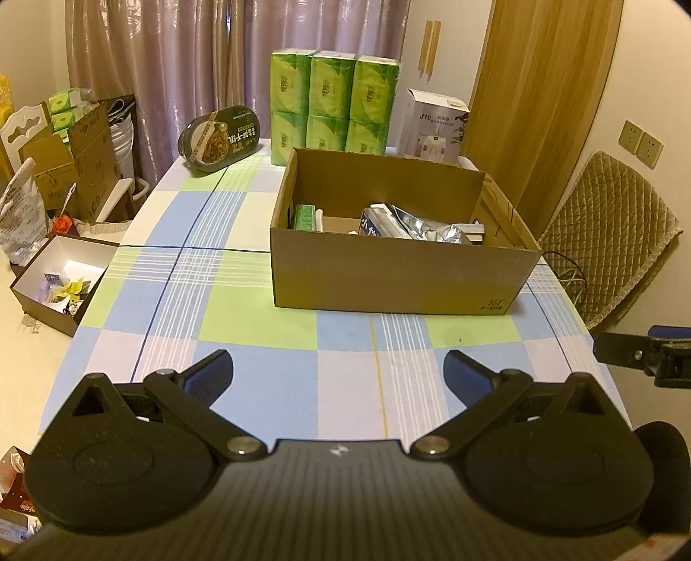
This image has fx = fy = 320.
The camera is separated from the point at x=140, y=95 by 1145 mm.
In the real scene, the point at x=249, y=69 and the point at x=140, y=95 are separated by 552 mm, point to point.
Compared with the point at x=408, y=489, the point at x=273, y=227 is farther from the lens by 272 mm.
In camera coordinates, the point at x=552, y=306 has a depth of 469 mm.
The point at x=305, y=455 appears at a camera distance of 57 mm.
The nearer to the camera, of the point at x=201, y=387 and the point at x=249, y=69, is the point at x=201, y=387.
